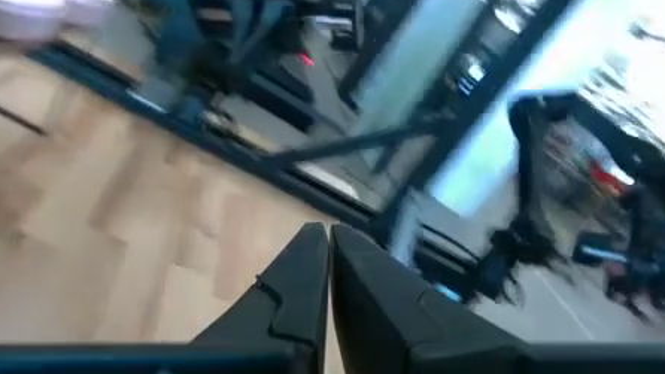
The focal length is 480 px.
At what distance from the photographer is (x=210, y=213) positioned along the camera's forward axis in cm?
58.0

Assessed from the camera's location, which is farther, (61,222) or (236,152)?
(236,152)

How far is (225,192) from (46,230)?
0.272 metres

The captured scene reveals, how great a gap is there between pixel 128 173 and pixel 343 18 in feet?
1.003

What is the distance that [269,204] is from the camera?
0.699m

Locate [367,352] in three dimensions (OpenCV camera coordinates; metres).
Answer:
(0.005, 0.026, 0.077)

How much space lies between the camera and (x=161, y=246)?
0.473m

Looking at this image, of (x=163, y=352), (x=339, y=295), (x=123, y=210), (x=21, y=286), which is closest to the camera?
(x=163, y=352)

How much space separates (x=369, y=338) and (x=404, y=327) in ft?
0.044

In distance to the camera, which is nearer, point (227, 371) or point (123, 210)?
point (227, 371)

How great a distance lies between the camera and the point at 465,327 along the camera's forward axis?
65 millimetres

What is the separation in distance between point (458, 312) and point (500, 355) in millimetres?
29

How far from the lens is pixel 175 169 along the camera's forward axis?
24.24 inches

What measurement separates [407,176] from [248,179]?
261 millimetres

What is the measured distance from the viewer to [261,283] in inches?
2.98

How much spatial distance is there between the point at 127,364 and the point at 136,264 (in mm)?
432

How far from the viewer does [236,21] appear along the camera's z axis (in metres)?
0.439

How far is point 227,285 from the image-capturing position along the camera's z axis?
48.1 cm

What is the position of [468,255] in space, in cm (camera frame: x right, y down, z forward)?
(21.9, 11.1, 82.0)

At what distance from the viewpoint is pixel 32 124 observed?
0.509 meters

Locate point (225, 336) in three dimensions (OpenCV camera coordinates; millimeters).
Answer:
(-13, 18, 60)

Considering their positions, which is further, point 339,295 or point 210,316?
point 210,316

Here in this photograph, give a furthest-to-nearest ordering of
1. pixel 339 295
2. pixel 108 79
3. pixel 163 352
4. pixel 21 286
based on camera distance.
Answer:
1. pixel 108 79
2. pixel 21 286
3. pixel 339 295
4. pixel 163 352
